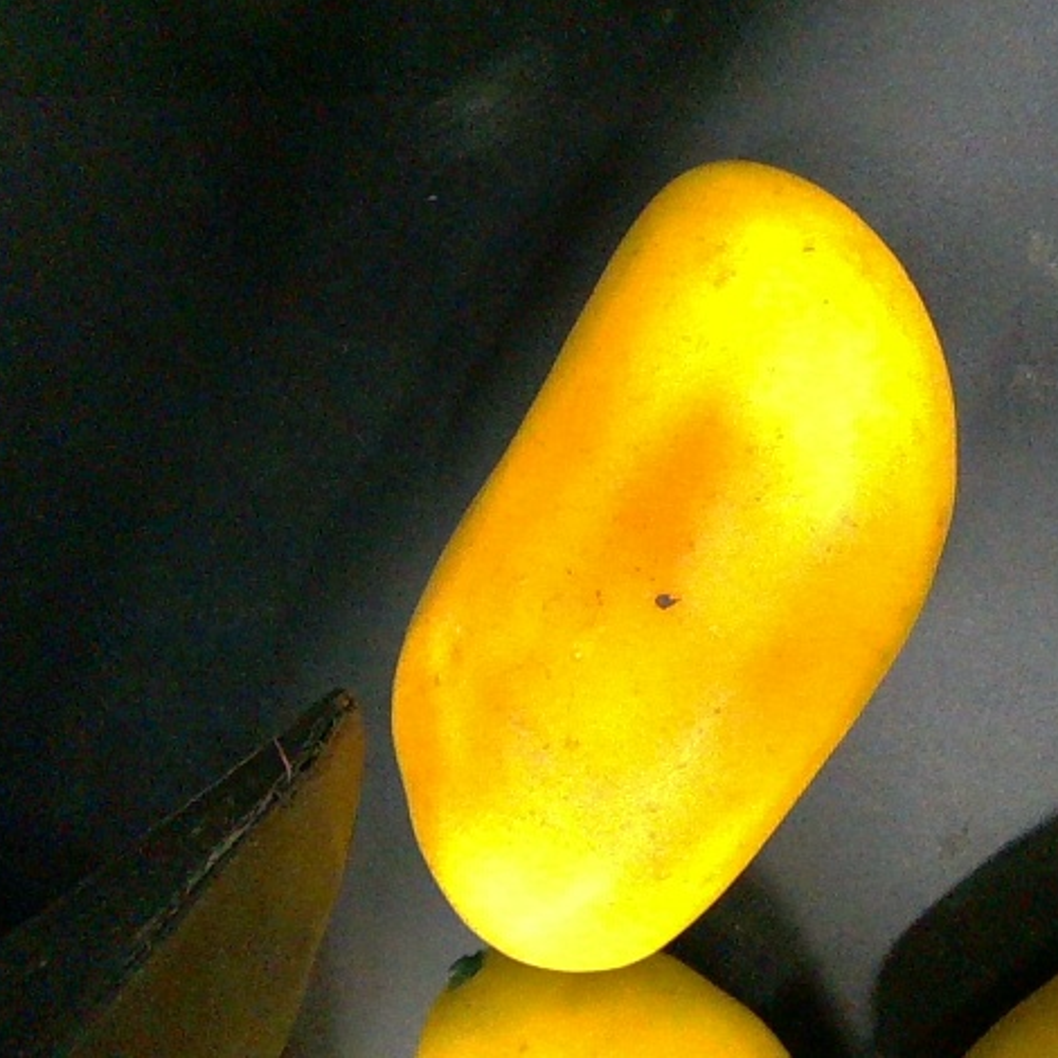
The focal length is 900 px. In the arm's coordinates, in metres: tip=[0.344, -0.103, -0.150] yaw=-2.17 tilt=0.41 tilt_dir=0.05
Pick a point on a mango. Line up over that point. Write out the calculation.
Mango: pixel (678, 539)
Going straight down, the gripper lands at: (737, 703)
Offset right in the image ≈ -0.007 m
Offset up in the image ≈ 0.019 m
Image right, in the arm's axes = (cos(yaw), sin(yaw)) = (cos(-2.17), sin(-2.17)) = (-0.564, -0.826)
Image up, in the arm's axes = (-sin(yaw), cos(yaw)) = (0.826, -0.564)
Move = offset right * image right + offset up * image up = -0.007 * (-0.564, -0.826) + 0.019 * (0.826, -0.564) = (0.020, -0.005) m
New position = tip + move = (0.344, -0.103) + (0.020, -0.005) = (0.364, -0.108) m
Distance to move = sqrt(0.020^2 + (-0.005)^2) = 0.021 m
Lined up already (within 0.02 m)? 0.021 >= 0.02, so no
